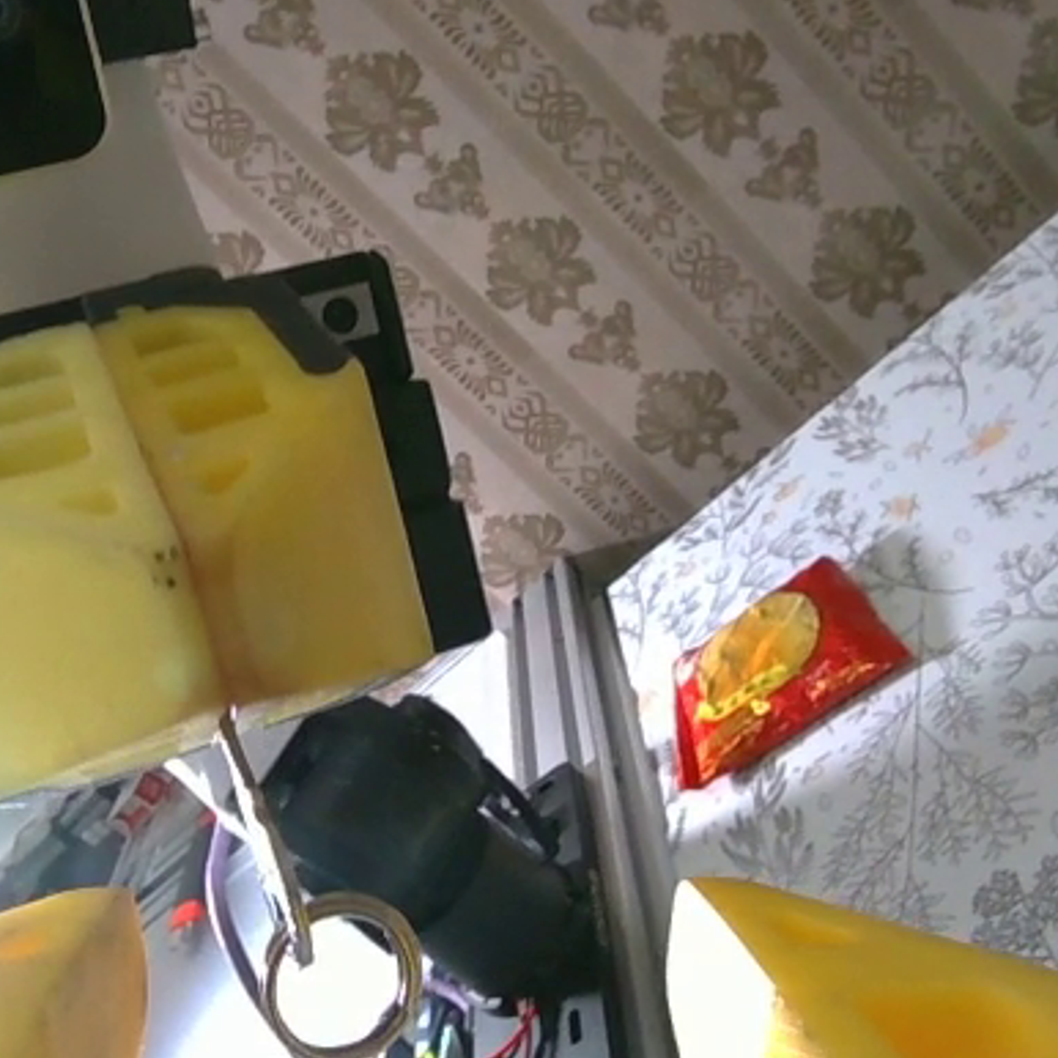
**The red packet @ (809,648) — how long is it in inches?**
3.9

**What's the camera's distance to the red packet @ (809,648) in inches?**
17.4

